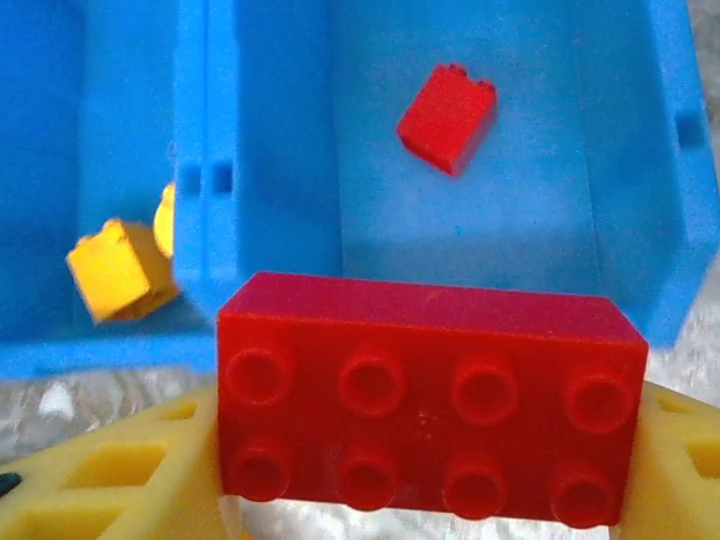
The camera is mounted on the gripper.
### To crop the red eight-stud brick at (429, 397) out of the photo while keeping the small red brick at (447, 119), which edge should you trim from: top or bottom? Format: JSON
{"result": "bottom"}

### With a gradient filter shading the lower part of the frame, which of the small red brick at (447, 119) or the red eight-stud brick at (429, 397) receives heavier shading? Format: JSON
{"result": "the red eight-stud brick"}

